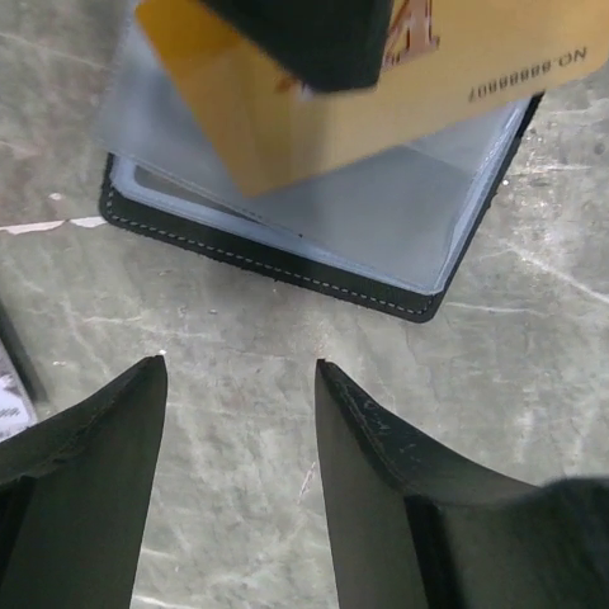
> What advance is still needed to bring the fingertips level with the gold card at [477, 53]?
2.9 centimetres
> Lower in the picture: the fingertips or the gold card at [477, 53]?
the fingertips
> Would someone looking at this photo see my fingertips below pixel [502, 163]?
yes
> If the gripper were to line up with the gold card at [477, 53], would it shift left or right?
right
